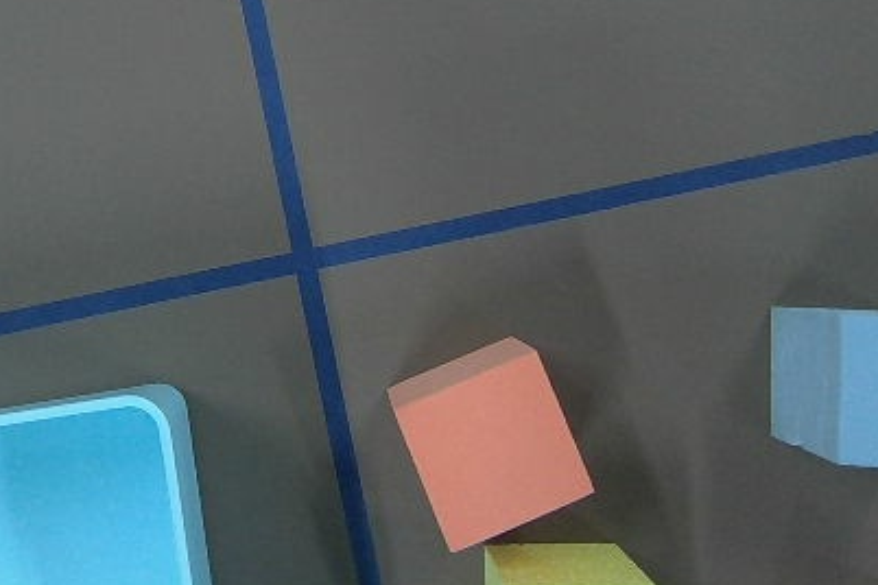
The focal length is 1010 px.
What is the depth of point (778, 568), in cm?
45.7
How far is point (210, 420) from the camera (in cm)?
46.2
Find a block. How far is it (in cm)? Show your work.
Pixel: (485, 426)
Edges: (418, 471), (559, 412)
Size in pixels = sqrt((559 - 418)^2 + (471 - 412)^2) = 153 px
Real size: about 6.1 cm
Distance = focal length * real size / size in pixels = 1010 * 6.1 / 153 = 40.3 cm
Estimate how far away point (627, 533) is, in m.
0.46
